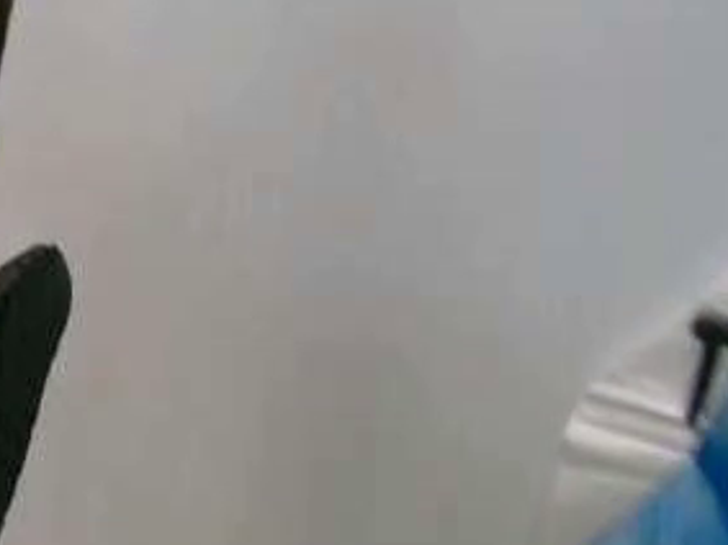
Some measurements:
Input: Give me the depth of the point at (x=433, y=70).
[A] 435 mm [B] 742 mm
Output: A
Input: Please report the distance between the lens and the point at (x=302, y=39).
[A] 884 mm [B] 1549 mm [C] 504 mm [D] 288 mm
Output: C
Input: the depth at the point at (x=533, y=260)?
[A] 384 mm [B] 1063 mm [C] 639 mm [D] 1769 mm
Output: A
Input: Tell me if the point at (x=135, y=299) is nearer to the camera than 1400 mm.
[A] Yes [B] No
Output: A
